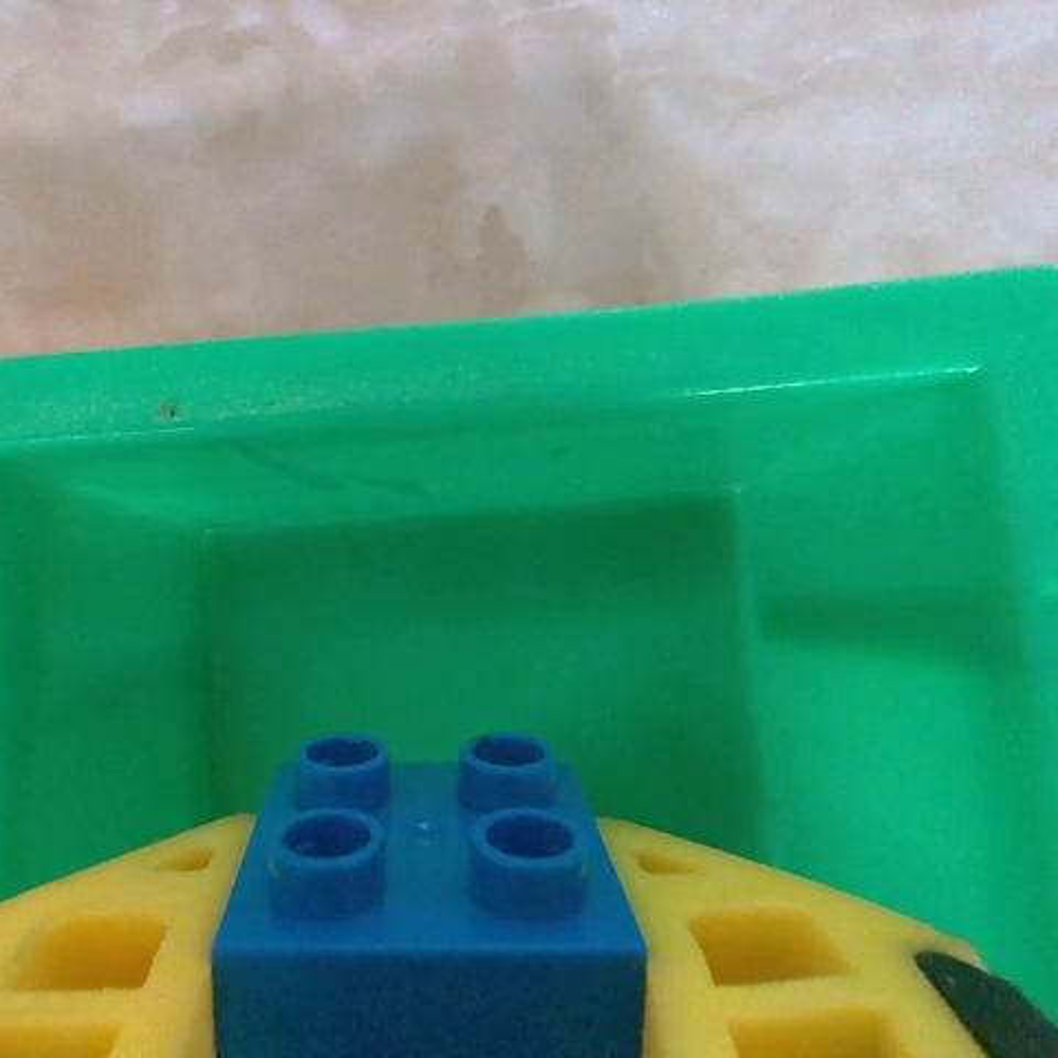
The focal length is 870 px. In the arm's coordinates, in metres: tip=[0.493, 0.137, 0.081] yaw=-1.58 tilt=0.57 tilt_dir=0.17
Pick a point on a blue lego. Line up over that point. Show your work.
Blue lego: pixel (428, 904)
Where the gripper would land: (411, 865)
Gap right in the picture: about 0.004 m
Gap up in the picture: about 0.003 m
Picture right, in the arm's axes = (cos(yaw), sin(yaw)) = (cos(-1.58), sin(-1.58)) = (-0.009, -1.000)
Picture up, in the arm's axes = (-sin(yaw), cos(yaw)) = (1.000, -0.009)
Move = gap right * picture right + gap up * picture up = 0.004 * (-0.009, -1.000) + 0.003 * (1.000, -0.009) = (0.003, -0.004) m
Target = tip + move = (0.493, 0.137) + (0.003, -0.004) = (0.496, 0.133) m
Distance to move = sqrt(0.003^2 + (-0.004)^2) = 0.005 m
Already lined up (within 0.02 m)? 0.005 < 0.02, so yes
